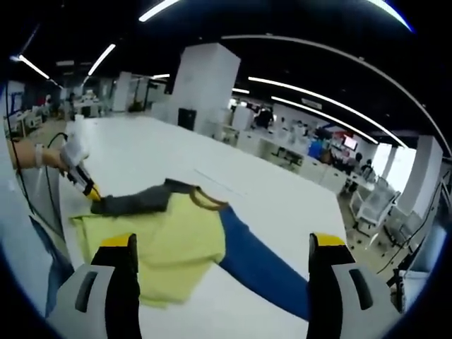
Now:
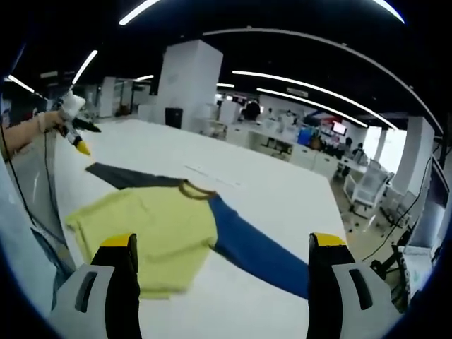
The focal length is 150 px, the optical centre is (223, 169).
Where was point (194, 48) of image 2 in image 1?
[212, 51]
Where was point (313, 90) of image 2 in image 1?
[327, 103]
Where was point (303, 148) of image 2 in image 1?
[313, 161]
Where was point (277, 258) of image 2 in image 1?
[282, 277]
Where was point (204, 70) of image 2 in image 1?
[220, 74]
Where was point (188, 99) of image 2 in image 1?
[202, 101]
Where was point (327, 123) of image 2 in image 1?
[338, 137]
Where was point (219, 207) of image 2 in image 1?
[230, 220]
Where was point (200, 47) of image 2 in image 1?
[218, 51]
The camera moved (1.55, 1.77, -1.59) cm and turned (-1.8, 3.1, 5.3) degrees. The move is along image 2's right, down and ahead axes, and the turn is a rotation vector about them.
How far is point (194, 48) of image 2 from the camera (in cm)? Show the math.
In image 1: (212, 51)
Lens distortion: too large to triangulate
Depth by eye ≈ 227.1 cm
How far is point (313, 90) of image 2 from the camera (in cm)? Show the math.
In image 1: (327, 103)
Lens distortion: too large to triangulate
Depth by eye ≈ 459.7 cm
